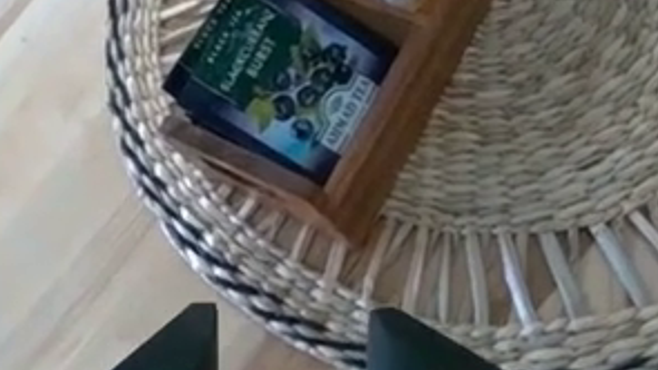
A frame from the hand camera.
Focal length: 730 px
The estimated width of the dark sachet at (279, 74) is 0.07 m.
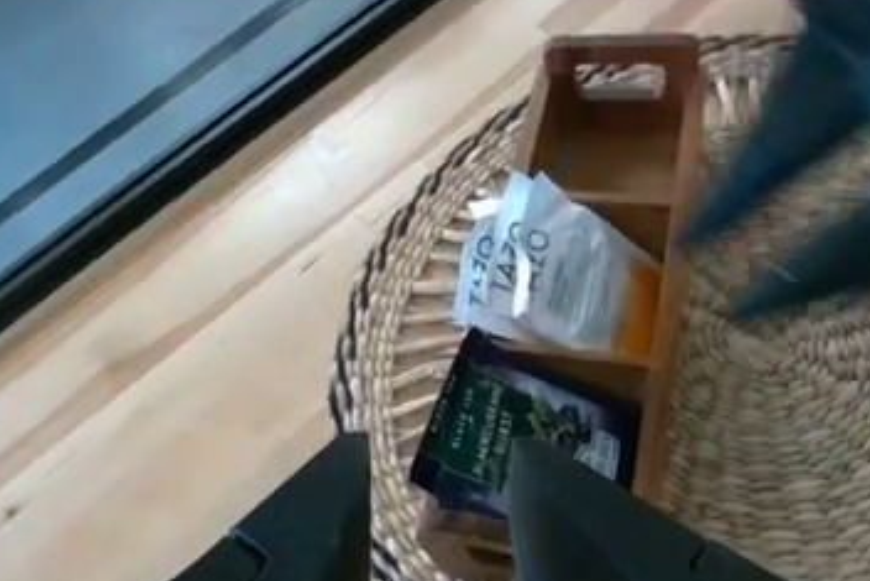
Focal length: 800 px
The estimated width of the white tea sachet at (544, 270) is 0.07 m.
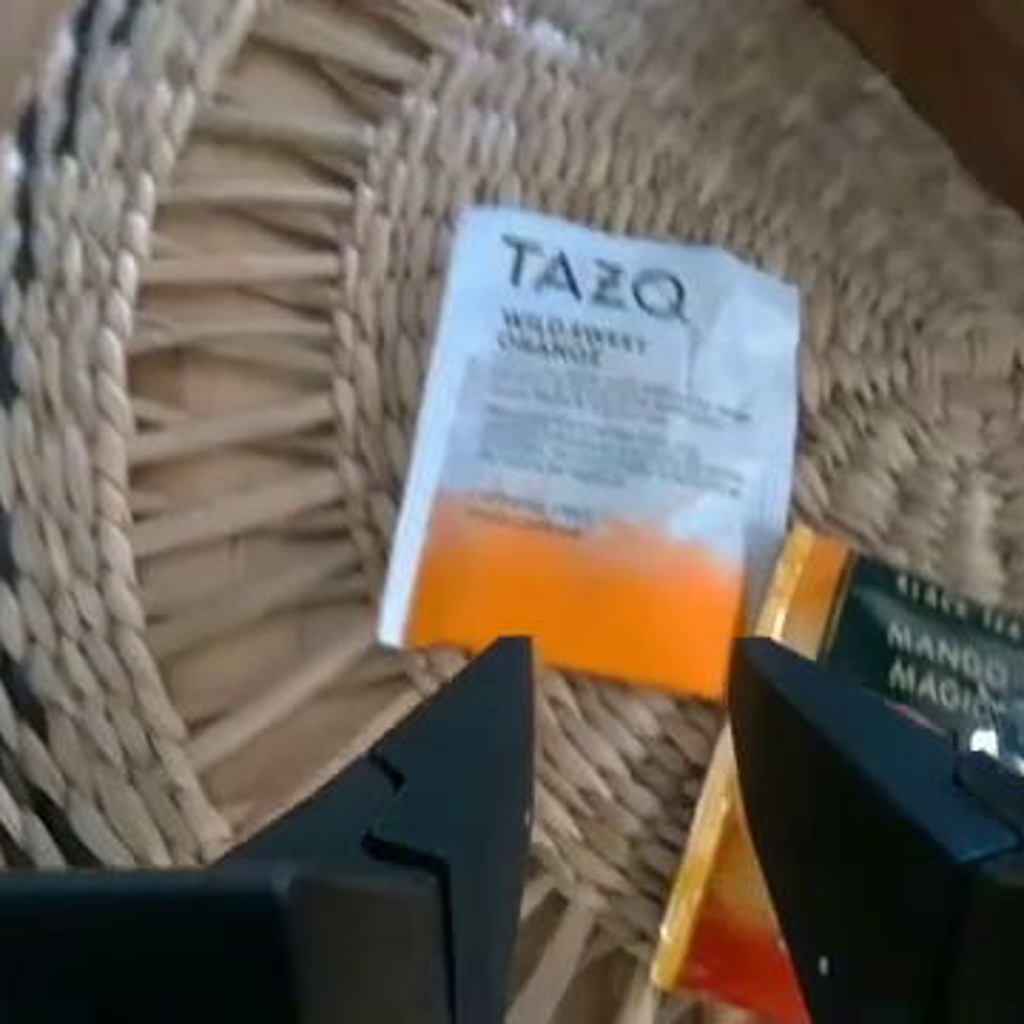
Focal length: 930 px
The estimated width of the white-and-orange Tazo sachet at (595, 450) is 0.07 m.
